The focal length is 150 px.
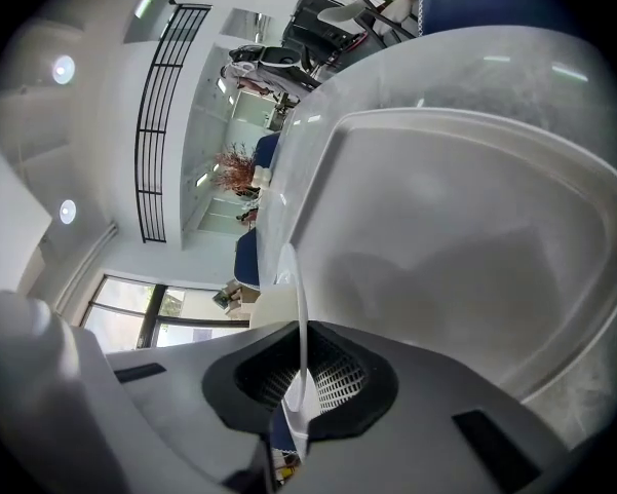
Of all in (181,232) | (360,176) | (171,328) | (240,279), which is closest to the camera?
(360,176)

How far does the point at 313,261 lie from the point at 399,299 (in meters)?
0.13

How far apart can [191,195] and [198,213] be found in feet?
3.65

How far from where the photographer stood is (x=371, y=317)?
11.9 cm

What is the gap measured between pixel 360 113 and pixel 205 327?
4053 mm

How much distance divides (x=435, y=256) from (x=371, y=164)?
10.3 cm

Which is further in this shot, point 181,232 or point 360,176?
point 181,232

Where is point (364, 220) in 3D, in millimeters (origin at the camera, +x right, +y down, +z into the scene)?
(53, -25, 139)

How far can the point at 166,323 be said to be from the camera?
244.8cm

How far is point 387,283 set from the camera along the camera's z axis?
4.38 inches

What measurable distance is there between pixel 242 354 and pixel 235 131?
22.030 ft

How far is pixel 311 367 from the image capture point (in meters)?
0.09

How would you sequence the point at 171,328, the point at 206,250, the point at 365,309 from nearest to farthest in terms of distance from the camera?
1. the point at 365,309
2. the point at 171,328
3. the point at 206,250

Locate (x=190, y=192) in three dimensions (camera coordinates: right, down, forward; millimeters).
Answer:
(-3356, -1551, 3643)

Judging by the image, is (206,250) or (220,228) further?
(220,228)

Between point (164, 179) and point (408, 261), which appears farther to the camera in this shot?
point (164, 179)

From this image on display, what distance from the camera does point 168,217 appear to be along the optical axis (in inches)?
125.35

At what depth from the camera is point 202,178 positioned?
4.21 meters

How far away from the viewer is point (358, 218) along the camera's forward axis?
14.6 cm

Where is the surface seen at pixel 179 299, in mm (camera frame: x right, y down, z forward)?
(-3122, 1281, 3000)

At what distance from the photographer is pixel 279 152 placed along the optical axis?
592 millimetres

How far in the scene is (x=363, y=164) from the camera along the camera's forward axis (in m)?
0.14

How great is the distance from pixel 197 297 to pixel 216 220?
2.94 meters
